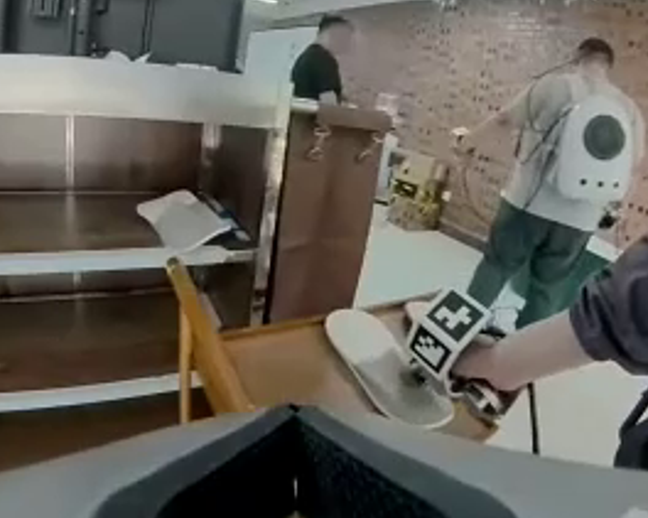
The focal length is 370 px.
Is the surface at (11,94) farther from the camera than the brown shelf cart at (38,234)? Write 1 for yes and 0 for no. 0
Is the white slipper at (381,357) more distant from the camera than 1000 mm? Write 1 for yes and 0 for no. 0
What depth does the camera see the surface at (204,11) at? 850 mm.
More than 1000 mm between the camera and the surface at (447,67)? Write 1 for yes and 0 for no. 1
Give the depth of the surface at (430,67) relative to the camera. 2912 mm.
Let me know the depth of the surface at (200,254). 597 mm.
